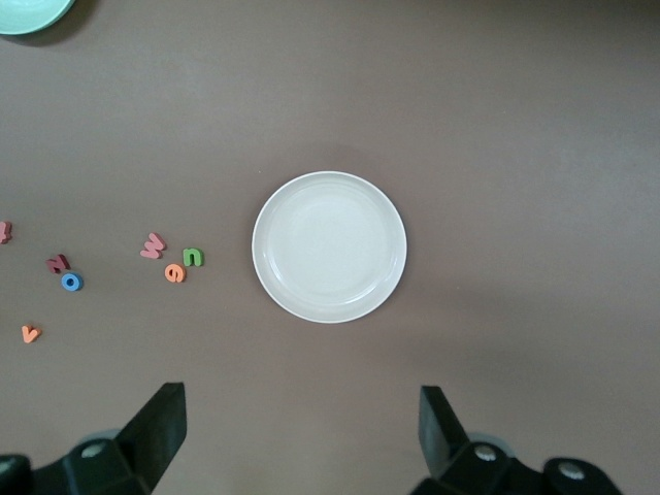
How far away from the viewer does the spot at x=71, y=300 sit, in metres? Approximately 0.57m
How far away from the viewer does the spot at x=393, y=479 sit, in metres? Approximately 0.60m
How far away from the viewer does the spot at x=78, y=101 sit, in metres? Approximately 0.52m
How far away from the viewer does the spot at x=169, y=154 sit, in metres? Approximately 0.52m
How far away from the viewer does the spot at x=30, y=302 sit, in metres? Approximately 0.57m
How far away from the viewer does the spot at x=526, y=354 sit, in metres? Approximately 0.55m
